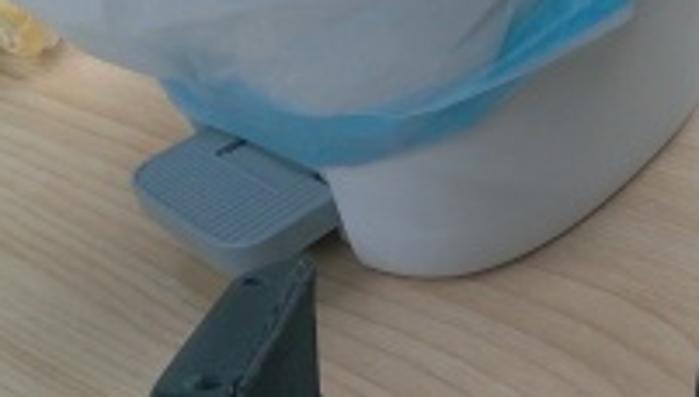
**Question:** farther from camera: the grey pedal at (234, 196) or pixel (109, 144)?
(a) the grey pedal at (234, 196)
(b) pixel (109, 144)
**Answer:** b

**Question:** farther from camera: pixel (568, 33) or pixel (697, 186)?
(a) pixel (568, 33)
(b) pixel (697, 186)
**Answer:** b

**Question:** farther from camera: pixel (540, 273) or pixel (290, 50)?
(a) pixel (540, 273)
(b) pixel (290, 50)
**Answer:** a

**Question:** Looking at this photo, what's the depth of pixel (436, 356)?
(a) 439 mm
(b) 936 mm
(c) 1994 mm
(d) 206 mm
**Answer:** d

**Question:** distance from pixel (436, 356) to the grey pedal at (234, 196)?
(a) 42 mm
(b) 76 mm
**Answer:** b

